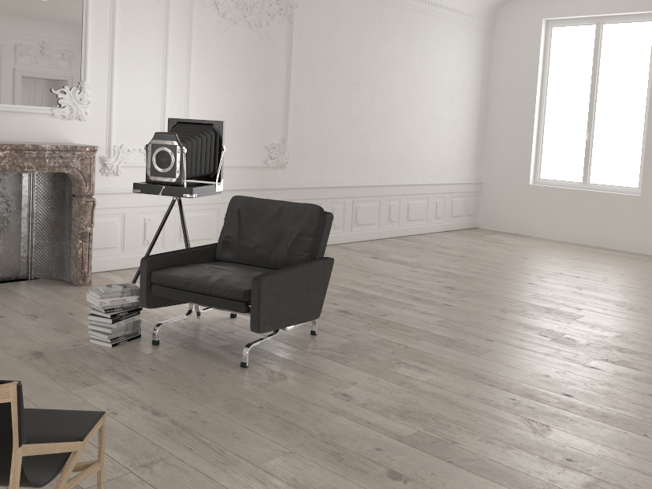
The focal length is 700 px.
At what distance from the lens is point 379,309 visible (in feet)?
19.7

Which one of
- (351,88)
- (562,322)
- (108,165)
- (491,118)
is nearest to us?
(562,322)

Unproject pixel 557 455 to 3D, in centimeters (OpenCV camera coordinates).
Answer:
(112, 101, 344)

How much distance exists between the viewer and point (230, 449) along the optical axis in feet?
10.9

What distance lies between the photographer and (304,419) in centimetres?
370

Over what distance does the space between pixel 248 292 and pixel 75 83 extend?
3260 mm

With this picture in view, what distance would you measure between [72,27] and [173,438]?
434 centimetres

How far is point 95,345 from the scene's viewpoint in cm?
468

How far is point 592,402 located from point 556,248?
6.12m

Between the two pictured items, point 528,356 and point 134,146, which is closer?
point 528,356

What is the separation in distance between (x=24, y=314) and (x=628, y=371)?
4.34 metres

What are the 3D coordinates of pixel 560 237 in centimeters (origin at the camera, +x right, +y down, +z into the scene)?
(365, -12, 1081)

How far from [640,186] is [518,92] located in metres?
2.42

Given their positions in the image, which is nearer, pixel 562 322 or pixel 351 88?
pixel 562 322

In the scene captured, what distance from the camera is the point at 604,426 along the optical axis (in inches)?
150

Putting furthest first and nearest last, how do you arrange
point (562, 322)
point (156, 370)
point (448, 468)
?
point (562, 322) > point (156, 370) > point (448, 468)

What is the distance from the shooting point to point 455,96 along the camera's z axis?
425 inches

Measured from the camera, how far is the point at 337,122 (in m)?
8.93

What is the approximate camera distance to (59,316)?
530 cm

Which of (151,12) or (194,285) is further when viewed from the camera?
(151,12)

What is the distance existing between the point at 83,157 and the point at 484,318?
146 inches

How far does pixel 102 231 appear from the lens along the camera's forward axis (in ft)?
22.2

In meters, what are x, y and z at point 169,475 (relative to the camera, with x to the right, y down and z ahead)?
(-0.66, 0.97, 3.07)
